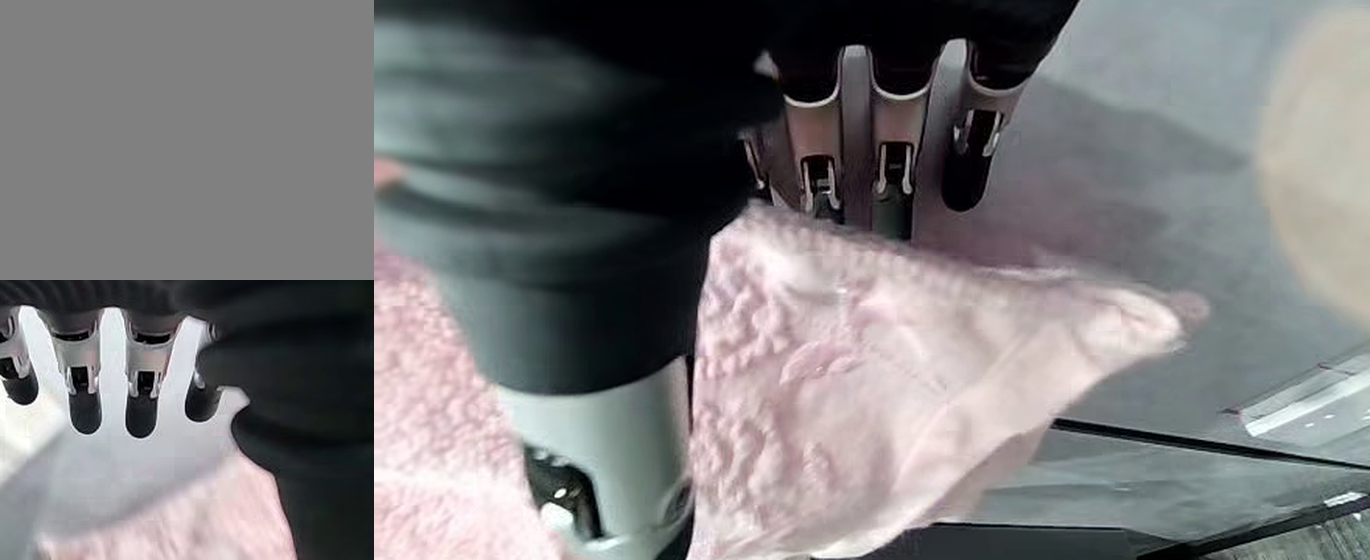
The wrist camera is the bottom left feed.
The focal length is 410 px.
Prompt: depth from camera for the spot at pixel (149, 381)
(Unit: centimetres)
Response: 16.9 centimetres.

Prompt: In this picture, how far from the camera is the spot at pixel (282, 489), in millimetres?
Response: 79 millimetres.

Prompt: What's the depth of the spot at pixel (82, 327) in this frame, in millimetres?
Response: 115 millimetres.

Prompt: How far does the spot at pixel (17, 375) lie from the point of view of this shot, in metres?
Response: 0.152 metres.

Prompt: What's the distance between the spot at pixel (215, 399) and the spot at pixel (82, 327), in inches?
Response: 2.6 inches.

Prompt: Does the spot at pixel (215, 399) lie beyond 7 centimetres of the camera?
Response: Yes.

